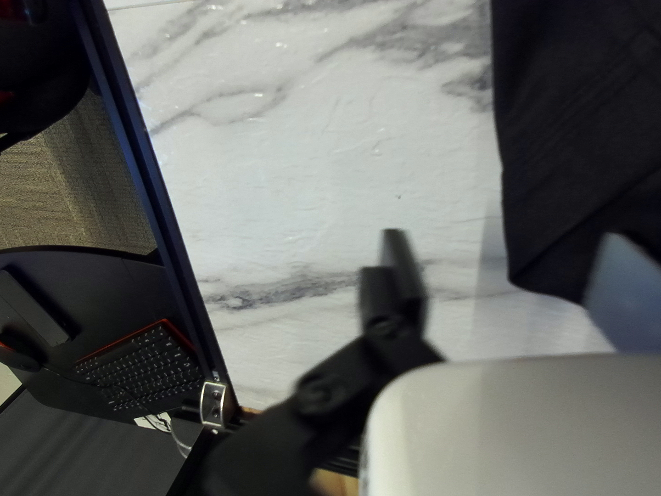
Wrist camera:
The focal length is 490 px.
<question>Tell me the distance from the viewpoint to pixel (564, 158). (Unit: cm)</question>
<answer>The camera is 18 centimeters from pixel (564, 158).</answer>
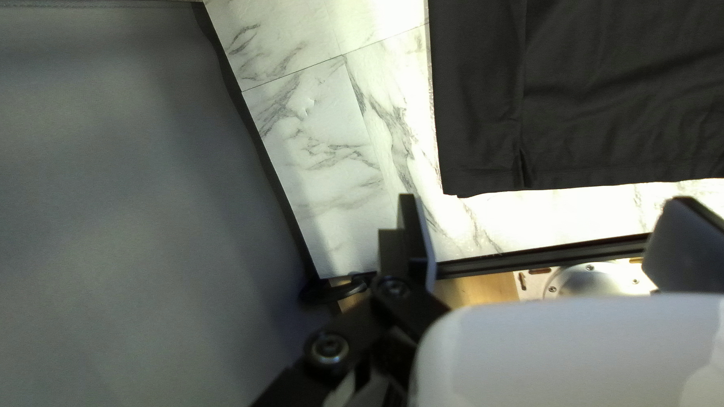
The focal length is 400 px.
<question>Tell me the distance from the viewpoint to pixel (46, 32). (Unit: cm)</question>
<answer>The camera is 38 centimeters from pixel (46, 32).</answer>
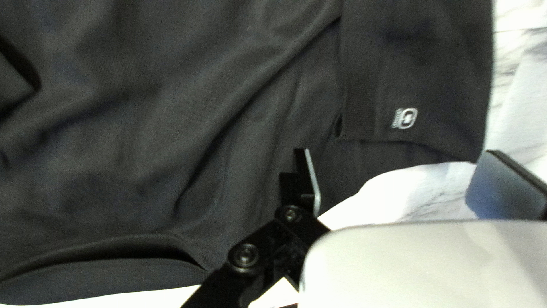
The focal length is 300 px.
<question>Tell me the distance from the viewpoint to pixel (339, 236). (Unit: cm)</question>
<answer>The camera is 8 centimeters from pixel (339, 236).</answer>
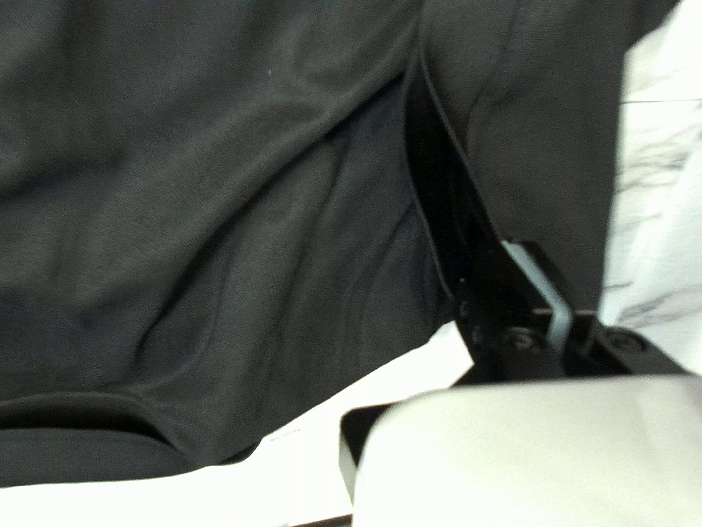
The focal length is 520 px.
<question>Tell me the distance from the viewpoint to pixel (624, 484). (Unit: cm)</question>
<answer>The camera is 7 centimeters from pixel (624, 484).</answer>
